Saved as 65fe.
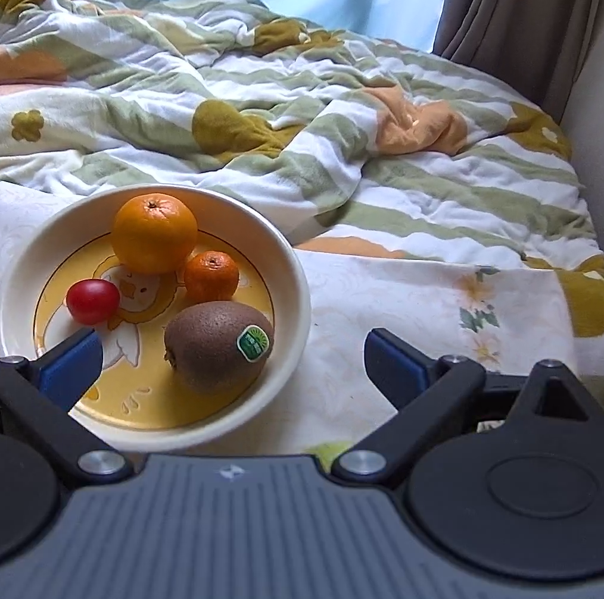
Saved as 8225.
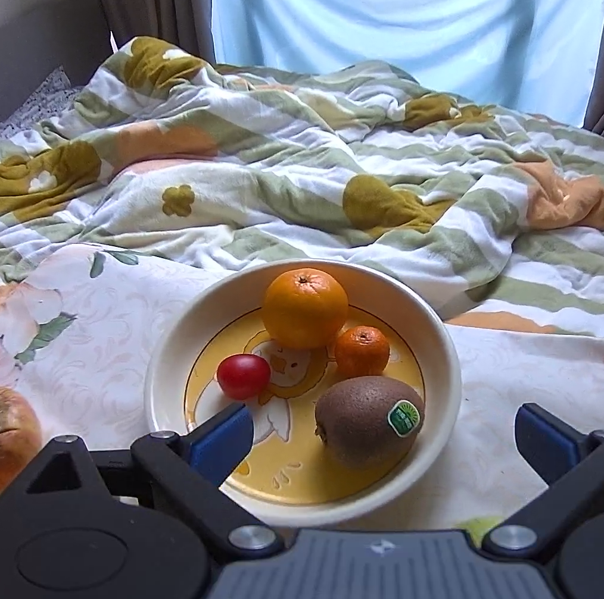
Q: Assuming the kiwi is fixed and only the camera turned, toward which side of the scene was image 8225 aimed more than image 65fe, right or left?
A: left
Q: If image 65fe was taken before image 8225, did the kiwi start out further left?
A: yes
